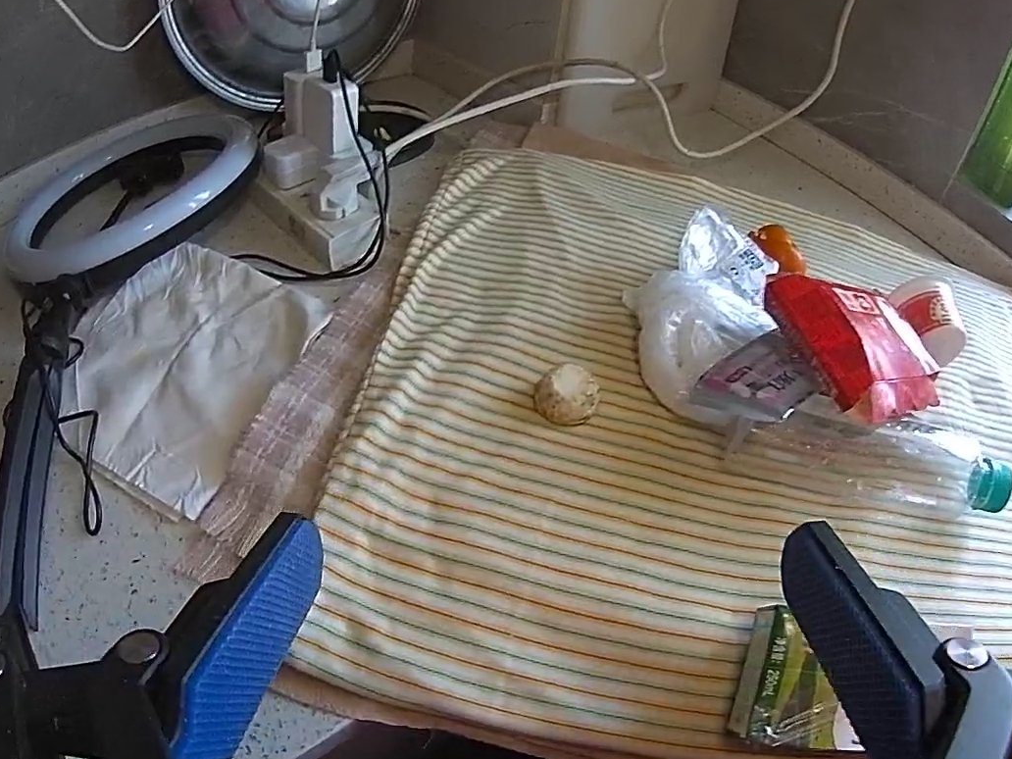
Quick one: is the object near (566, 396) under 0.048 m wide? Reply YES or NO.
YES.
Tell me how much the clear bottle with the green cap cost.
I can't tell what the bottle cost from the photo.
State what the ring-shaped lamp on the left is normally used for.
It is normally used to give even lighting, for example when filming or taking photos.
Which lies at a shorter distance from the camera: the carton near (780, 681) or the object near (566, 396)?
The carton.
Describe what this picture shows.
Two blue and black gripper jaws reach over a striped cloth on a counter, with a small pale round object in the middle, a pile of packaging and a plastic bottle on the right, and a ring light and plugged-in chargers on the left.
